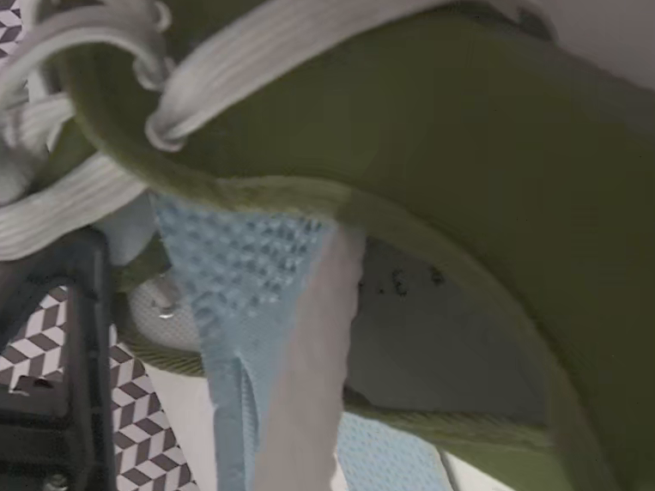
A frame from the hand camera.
Input: Depth comparison between the point at (554, 226) and the point at (401, 480): which is farther? Tell me briefly.
Output: The point at (401, 480) is the more distant one.
Input: Need depth of the point at (334, 38) from the camera. I need it in centimeters. Tell me briefly.
Output: Close to 10.3 centimetres.
Input: How far from the camera would you say the point at (581, 271) is, in centimeters? Tell me briefly.
Output: It's about 8.8 centimetres away.
Input: distance camera the point at (352, 109)
I need it in centimeters. Tell me briefly.
Output: Around 9.9 centimetres.
